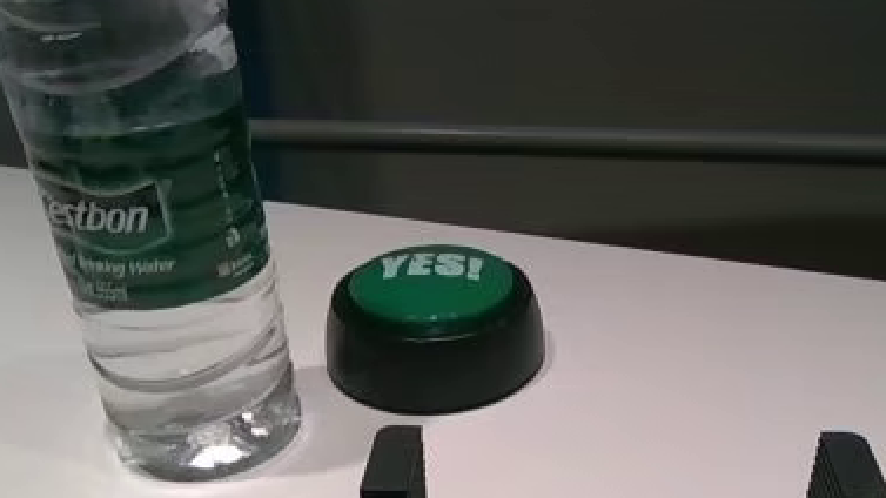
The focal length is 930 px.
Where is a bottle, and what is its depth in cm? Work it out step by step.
Location: (106, 8)
Endpoints: (21, 138), (241, 96)
Span in the image = √((241 - 21)² + (138 - 96)²) = 224 px
Actual span ≈ 5.9 cm
Depth = focal length · actual span / span in the image = 930 · 5.9 / 224 = 24.5 cm
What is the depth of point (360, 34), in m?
0.902
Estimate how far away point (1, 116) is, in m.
0.623
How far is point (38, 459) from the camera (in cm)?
31.8
